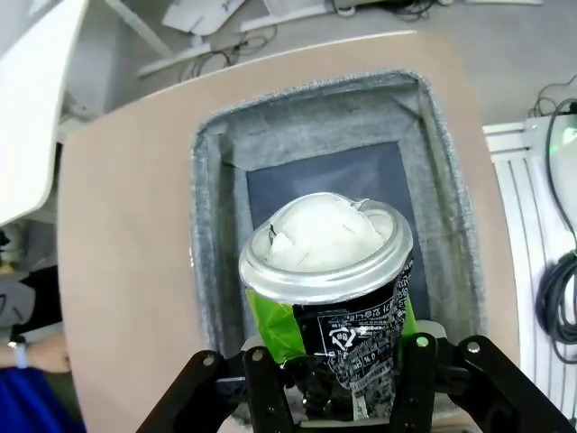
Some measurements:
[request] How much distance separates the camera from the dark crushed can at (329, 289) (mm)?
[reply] 89 mm.
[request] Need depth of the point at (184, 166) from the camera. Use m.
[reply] 0.378 m.
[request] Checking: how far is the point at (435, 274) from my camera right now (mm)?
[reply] 285 mm.
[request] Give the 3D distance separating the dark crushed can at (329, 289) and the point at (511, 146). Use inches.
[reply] 18.8 in.
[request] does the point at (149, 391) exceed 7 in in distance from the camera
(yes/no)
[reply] Yes.
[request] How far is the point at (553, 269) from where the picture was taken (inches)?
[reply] 14.3 in.
